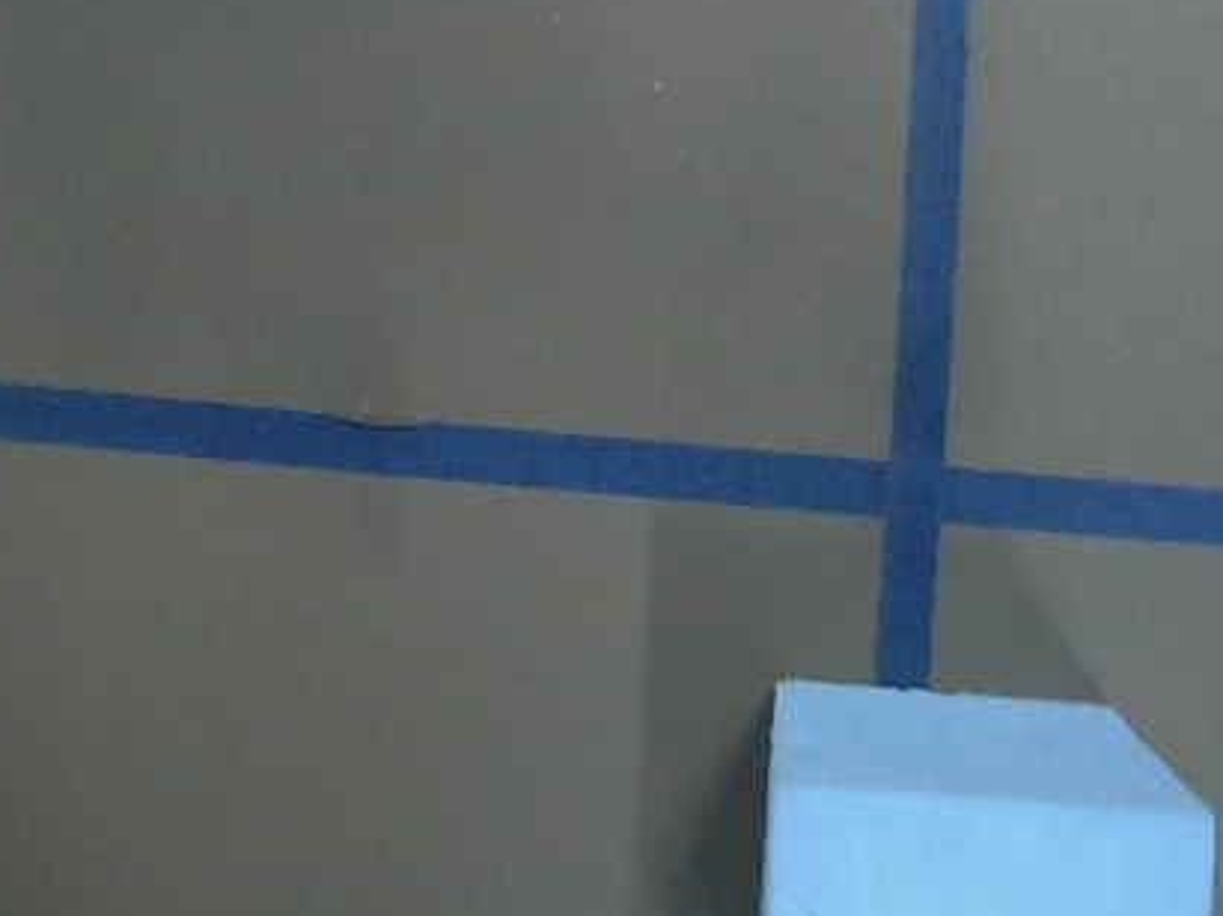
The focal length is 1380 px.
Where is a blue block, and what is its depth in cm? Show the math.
Pixel: (962, 840)
Edges: (769, 830), (1212, 854)
Apparent size = √((1212 − 769)² + (854 − 830)²) = 444 px
Real size ≈ 5.8 cm
Distance = focal length × real size / apparent size = 1380 × 5.8 / 444 = 18.0 cm
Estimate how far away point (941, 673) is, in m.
0.242
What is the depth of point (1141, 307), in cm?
24.6
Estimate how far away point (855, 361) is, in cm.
24.5
